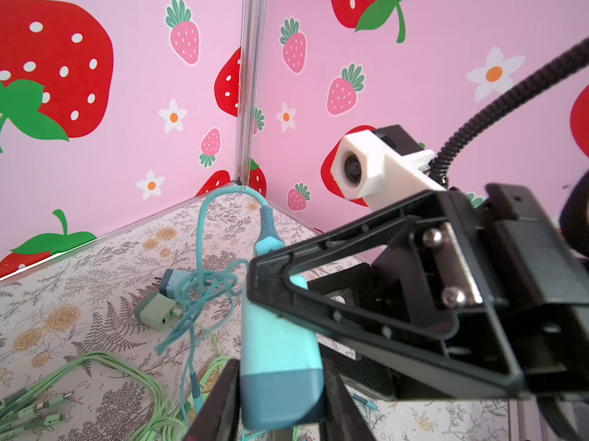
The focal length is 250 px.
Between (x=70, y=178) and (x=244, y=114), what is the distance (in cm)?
41.1

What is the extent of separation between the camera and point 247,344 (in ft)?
0.267

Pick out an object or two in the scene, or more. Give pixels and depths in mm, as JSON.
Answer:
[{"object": "green adapter", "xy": [157, 311], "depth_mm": 356}]

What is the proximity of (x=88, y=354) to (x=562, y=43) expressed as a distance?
28.73 inches

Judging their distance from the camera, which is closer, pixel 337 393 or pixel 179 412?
pixel 337 393

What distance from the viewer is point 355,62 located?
0.490m

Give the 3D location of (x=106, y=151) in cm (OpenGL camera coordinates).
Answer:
(-34.9, 11.9, -44.4)

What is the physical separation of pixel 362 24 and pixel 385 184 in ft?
1.435

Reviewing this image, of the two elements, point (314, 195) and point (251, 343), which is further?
point (314, 195)

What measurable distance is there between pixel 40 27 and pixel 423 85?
57.0 centimetres

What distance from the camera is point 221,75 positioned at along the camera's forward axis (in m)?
0.578

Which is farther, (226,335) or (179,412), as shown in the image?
(226,335)

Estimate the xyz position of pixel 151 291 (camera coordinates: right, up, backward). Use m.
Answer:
(-0.229, -0.107, -0.378)

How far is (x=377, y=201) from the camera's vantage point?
0.165 m

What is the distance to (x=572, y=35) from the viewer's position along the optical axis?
344 millimetres

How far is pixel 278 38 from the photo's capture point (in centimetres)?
55.9

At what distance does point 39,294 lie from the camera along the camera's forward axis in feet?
1.179

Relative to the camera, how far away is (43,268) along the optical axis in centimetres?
39.5
